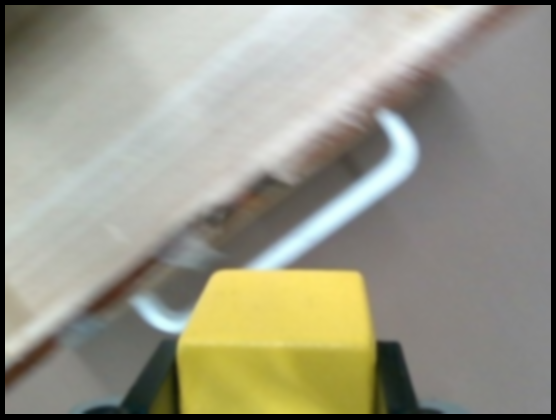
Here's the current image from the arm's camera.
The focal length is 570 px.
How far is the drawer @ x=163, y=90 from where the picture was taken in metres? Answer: 0.314 metres
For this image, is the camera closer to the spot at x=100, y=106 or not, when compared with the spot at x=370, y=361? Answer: nope
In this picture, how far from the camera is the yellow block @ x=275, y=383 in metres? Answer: 0.142 metres
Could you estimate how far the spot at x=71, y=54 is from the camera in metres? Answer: 0.316 metres
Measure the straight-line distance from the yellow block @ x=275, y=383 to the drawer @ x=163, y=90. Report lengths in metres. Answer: 0.212 metres
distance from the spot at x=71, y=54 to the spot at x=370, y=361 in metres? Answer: 0.254 metres
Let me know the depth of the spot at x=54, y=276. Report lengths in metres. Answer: 0.336 metres
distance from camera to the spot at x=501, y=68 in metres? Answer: 0.406 metres
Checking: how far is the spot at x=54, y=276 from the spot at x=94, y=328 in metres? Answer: 0.064 metres
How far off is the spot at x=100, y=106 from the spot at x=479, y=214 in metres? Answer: 0.278 metres
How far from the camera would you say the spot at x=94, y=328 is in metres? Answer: 0.287 metres
